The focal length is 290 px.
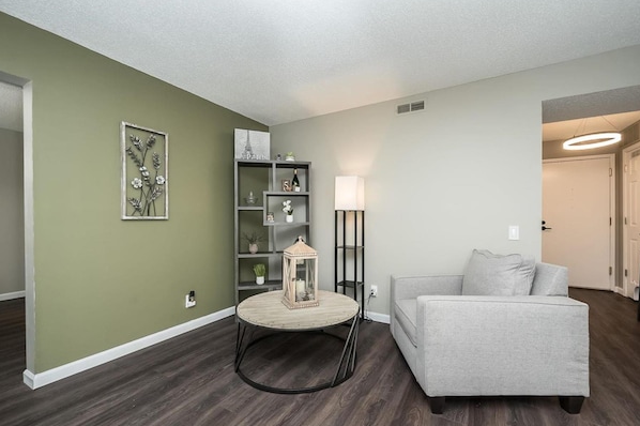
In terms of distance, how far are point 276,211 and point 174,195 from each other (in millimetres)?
1329

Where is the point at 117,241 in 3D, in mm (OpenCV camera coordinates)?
(-1687, 238, 2454)

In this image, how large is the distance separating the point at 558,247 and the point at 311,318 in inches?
192

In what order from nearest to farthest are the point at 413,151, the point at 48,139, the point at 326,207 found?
the point at 48,139 < the point at 413,151 < the point at 326,207

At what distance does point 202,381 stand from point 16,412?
1.02 metres

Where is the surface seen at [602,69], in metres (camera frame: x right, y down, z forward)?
(2.20, -1.12, 2.24)

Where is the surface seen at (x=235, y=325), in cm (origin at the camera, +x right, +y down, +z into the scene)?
(-90, 122, 313)

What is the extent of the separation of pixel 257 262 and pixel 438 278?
7.24 feet

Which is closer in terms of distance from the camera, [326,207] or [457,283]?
[457,283]

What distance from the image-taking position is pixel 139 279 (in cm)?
261

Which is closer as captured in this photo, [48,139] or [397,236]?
[48,139]

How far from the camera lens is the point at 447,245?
9.31 feet

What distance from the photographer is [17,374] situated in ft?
7.11

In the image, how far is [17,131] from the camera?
441 cm

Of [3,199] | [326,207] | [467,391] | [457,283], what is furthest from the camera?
[3,199]

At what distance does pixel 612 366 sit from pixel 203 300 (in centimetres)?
366

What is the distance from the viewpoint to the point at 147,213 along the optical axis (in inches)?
104

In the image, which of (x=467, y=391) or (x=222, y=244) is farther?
(x=222, y=244)

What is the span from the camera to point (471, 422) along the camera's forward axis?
1592 mm

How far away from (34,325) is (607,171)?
6.96 metres

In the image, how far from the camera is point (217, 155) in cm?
336

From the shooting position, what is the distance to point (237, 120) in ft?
11.9

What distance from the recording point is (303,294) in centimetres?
229
